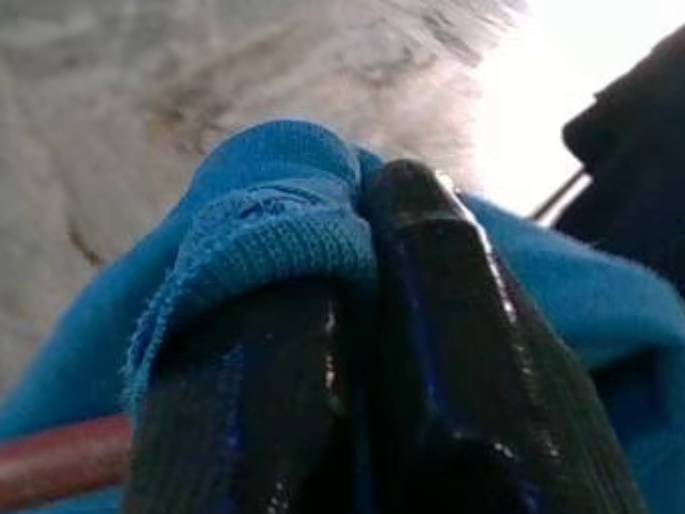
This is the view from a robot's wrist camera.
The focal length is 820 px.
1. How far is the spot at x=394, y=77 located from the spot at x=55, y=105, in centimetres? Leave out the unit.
65.0
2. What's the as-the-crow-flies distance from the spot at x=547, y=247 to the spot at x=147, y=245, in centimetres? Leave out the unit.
4.7
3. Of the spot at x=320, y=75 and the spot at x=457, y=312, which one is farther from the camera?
spot at x=320, y=75
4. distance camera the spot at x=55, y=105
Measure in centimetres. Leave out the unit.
115.1
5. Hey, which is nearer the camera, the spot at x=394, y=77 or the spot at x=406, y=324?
spot at x=406, y=324
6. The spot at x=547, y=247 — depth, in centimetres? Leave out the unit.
9.8
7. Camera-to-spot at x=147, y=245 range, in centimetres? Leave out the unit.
9.7
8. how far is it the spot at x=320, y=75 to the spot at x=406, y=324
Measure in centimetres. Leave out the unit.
141.4
